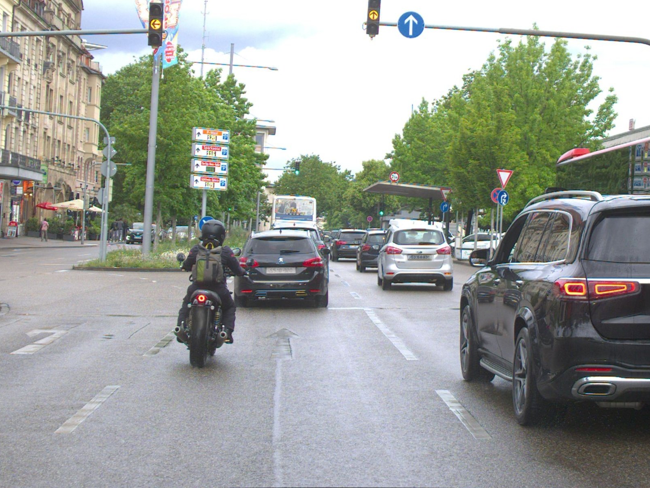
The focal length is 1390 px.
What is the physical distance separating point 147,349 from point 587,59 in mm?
64253

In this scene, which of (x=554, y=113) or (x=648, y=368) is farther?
(x=554, y=113)

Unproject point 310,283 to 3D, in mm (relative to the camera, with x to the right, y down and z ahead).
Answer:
(-252, 709, 25247)

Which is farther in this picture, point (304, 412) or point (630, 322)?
point (304, 412)

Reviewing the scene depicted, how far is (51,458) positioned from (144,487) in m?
1.10

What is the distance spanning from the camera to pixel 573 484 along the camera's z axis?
8.35m

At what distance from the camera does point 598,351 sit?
942 centimetres

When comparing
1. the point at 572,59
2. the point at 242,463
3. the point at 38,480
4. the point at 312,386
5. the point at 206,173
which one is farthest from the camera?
the point at 572,59

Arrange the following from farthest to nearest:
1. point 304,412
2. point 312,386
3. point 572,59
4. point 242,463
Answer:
point 572,59
point 312,386
point 304,412
point 242,463

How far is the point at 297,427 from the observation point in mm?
10603

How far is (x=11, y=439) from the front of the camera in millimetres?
9853

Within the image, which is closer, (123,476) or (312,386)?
(123,476)

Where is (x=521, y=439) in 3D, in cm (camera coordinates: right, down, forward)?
(142, 140, 1007)

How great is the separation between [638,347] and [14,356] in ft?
27.8

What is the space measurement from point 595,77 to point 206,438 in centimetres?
6813

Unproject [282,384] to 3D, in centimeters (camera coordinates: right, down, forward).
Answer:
(-41, 136, 1349)

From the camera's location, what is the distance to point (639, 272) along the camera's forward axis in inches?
369

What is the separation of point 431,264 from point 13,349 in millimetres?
17281

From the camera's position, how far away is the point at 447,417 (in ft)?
37.1

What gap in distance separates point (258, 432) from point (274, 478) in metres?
1.93

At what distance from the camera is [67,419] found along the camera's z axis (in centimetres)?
1095

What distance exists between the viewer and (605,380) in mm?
9368

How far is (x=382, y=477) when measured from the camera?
858cm
